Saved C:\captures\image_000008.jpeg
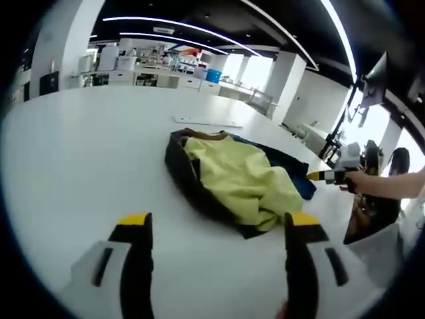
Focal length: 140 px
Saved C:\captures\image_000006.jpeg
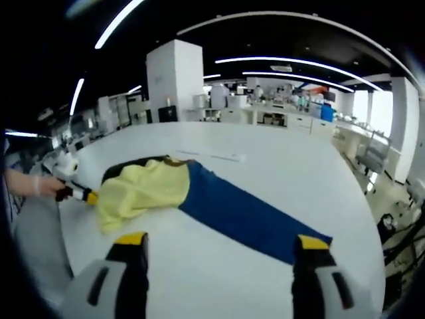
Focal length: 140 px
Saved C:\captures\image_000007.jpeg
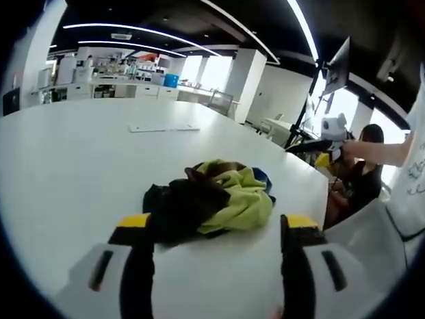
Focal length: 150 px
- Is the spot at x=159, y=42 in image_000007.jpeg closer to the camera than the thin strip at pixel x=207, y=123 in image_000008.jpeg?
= No
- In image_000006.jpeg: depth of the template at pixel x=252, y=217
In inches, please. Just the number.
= 10.3
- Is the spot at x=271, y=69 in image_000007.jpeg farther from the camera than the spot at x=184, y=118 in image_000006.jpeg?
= Yes
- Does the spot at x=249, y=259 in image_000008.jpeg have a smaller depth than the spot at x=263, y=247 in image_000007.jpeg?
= Yes
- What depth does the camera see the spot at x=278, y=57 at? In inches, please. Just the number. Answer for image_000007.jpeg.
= 138.3
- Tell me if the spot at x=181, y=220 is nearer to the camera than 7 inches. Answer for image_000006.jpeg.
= No
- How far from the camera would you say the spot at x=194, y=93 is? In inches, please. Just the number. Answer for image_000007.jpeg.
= 112.6
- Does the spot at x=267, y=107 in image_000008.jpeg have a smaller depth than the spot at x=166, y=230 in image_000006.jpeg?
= No
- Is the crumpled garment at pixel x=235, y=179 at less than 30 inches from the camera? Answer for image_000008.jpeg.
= Yes
